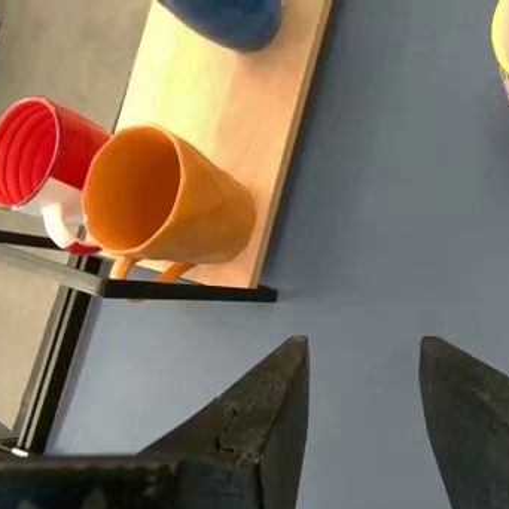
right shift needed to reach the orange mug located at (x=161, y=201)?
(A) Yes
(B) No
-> B
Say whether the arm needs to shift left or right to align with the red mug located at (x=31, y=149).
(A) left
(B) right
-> A
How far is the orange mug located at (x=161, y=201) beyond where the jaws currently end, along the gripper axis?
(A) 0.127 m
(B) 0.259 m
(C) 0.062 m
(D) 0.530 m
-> B
